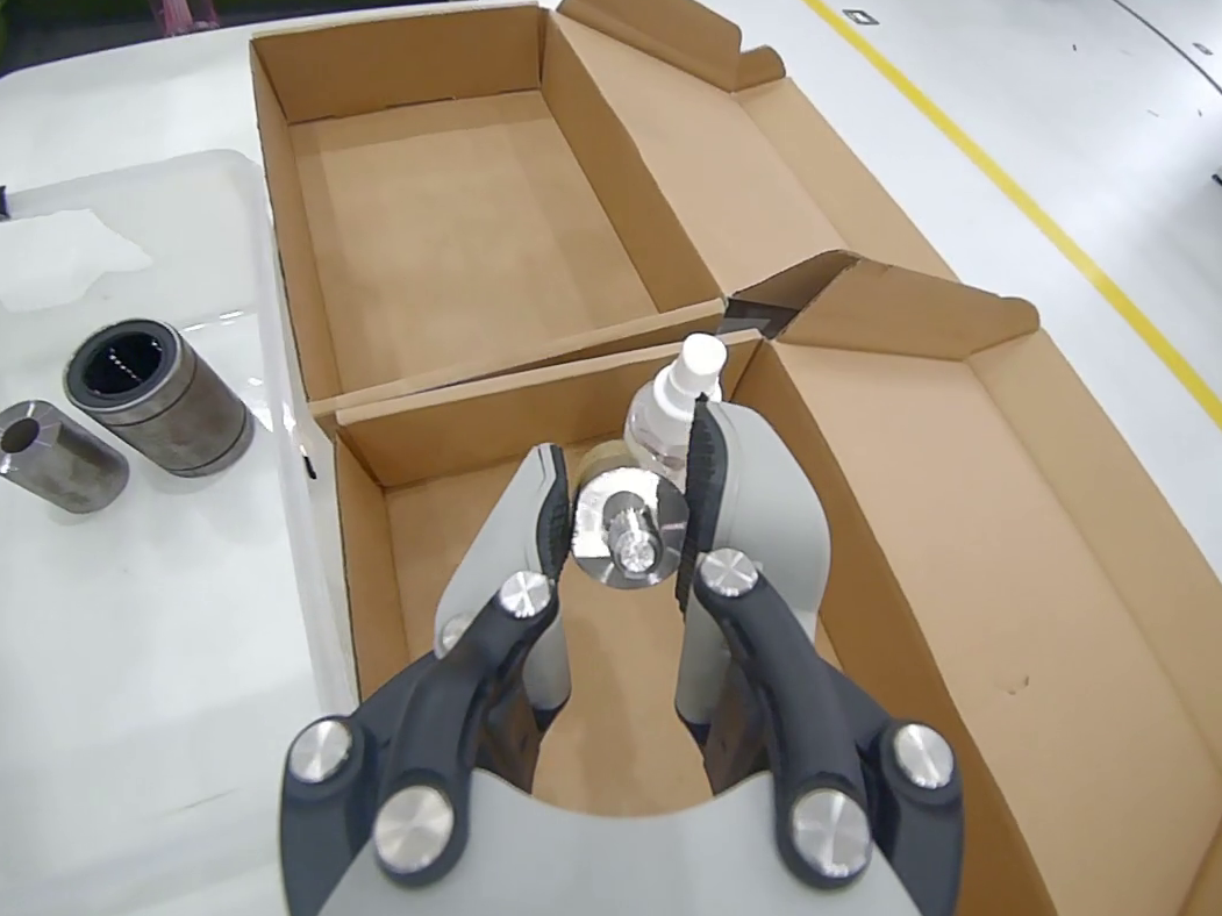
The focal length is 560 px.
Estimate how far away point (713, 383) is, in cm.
19.8
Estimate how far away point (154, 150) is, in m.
0.396
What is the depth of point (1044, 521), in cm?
33.8
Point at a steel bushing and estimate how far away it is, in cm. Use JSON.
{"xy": [54, 457], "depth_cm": 24.2}
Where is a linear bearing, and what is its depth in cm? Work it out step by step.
Pixel: (162, 398)
Edges: (128, 444), (195, 352)
Apparent size = sqrt((195 - 128)**2 + (444 - 352)**2) = 114 px
Real size ~ 5.3 cm
Depth = focal length * real size / apparent size = 560 * 5.3 / 114 = 26.0 cm
